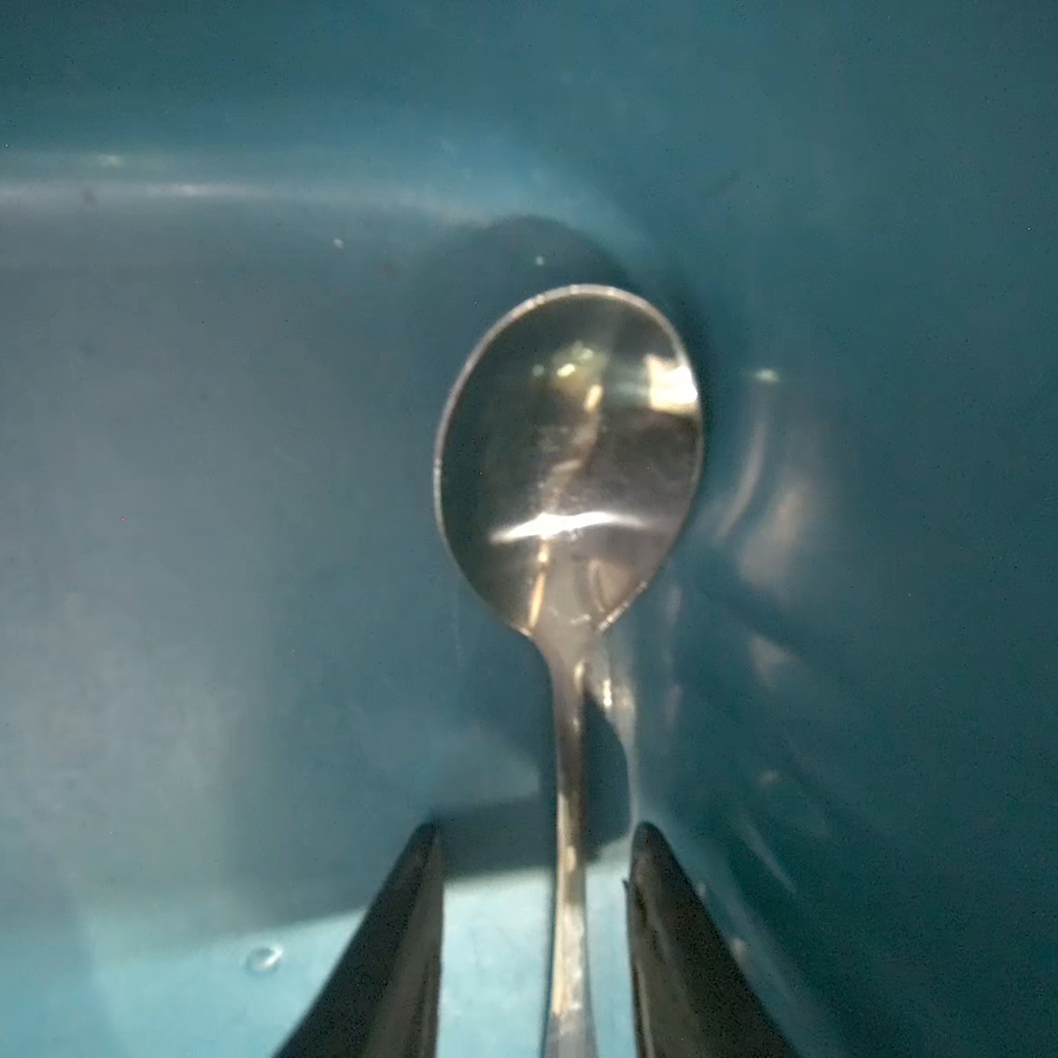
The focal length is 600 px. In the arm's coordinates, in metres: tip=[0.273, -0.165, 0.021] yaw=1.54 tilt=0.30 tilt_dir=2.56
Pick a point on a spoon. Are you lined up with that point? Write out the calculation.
Spoon: at (570, 431)
Going straight down, the gripper lands at: (532, 843)
Gap right in the image ≈ 0.004 m
Gap up in the image ≈ 0.064 m
Image right, in the arm's axes = (cos(yaw), sin(yaw)) = (cos(1.54), sin(1.54)) = (0.031, 1.000)
Image up, in the arm's axes = (-sin(yaw), cos(yaw)) = (-1.000, 0.031)
Move = gap right · image right + gap up · image up = 0.004 · (0.031, 1.000) + 0.064 · (-1.000, 0.031) = (-0.064, 0.006) m
Target = tip + move = (0.273, -0.165) + (-0.064, 0.006) = (0.209, -0.159) m
Distance to move = √((-0.064)² + 0.006²) = 0.064 m
Lined up (within 0.02 m)? 0.064 ≥ 0.02, so no
